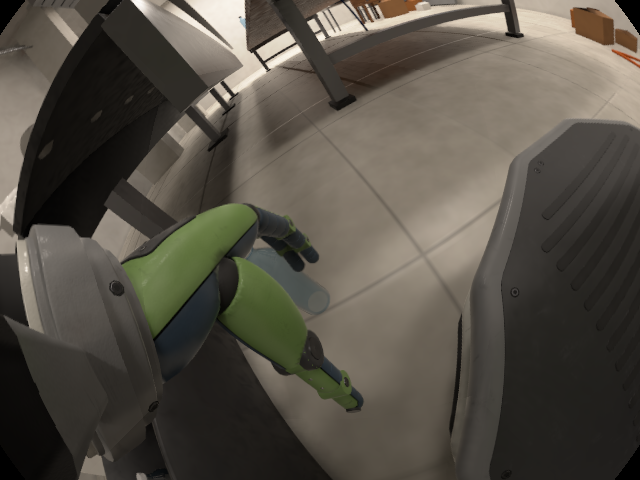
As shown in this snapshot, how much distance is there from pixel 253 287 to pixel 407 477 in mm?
460

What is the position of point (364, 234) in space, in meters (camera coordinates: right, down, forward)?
(0.110, -0.014, 0.560)

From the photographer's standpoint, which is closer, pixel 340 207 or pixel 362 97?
pixel 340 207

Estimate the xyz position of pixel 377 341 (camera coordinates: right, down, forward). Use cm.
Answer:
(11.2, 19.8, 40.7)

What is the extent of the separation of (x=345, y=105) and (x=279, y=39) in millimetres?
8416

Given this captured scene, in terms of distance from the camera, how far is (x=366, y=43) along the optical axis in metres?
0.82

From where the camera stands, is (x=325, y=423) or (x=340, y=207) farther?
(x=340, y=207)

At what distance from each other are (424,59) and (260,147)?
1.18m

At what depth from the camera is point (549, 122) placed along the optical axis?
1.331 ft

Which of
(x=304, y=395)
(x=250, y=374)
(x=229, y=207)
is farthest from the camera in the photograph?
(x=250, y=374)

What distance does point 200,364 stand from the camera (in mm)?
365

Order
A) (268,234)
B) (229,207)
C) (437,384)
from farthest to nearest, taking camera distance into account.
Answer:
(437,384) → (268,234) → (229,207)

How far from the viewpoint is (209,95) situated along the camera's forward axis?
6.73m

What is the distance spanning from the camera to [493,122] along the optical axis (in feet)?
1.73

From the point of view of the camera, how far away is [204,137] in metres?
2.73

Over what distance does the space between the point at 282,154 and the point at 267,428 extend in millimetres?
1048

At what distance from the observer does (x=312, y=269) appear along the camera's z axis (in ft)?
1.91

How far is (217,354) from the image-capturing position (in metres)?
0.44

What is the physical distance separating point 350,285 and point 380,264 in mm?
82

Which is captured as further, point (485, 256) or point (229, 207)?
point (485, 256)

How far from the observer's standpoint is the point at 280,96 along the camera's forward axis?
1820 millimetres

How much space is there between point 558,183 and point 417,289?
0.33 metres

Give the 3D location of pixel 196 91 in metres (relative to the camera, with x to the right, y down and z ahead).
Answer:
(-0.306, -0.367, 0.425)
